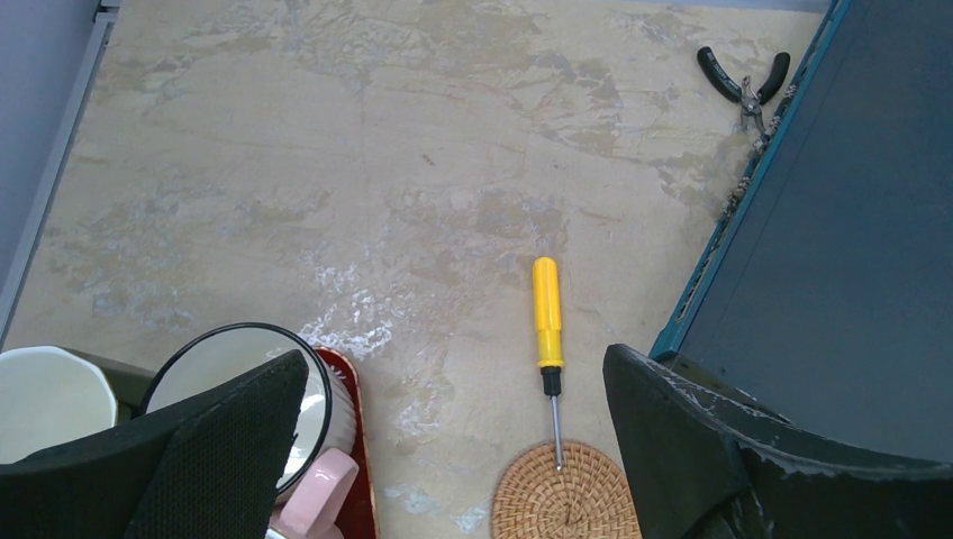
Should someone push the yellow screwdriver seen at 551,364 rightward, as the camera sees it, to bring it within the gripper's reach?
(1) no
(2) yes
1
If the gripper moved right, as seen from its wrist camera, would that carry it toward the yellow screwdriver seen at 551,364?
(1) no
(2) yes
2
